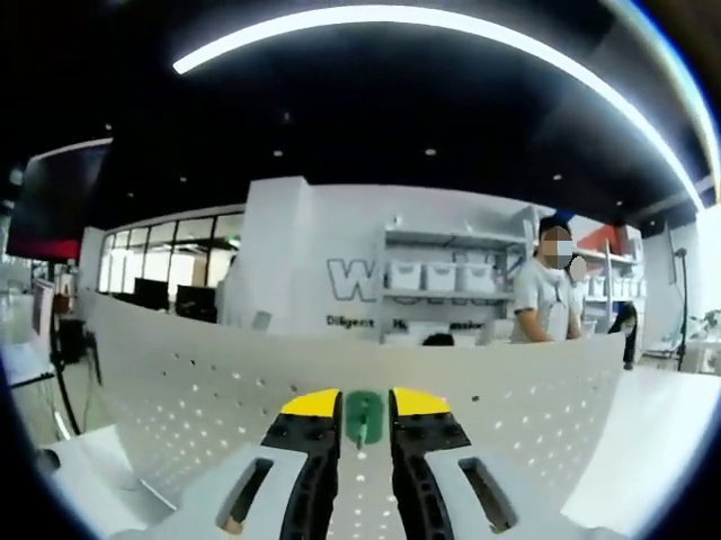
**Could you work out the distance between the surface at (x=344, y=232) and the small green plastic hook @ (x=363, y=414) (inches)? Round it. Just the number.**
106

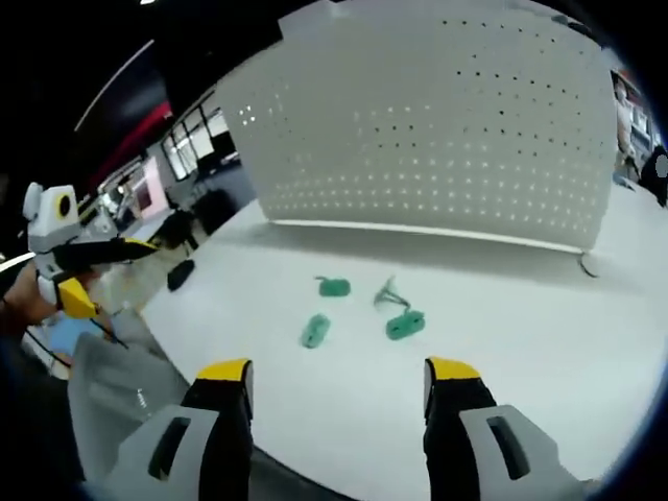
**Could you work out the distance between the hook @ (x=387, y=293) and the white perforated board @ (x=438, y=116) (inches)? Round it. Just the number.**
10

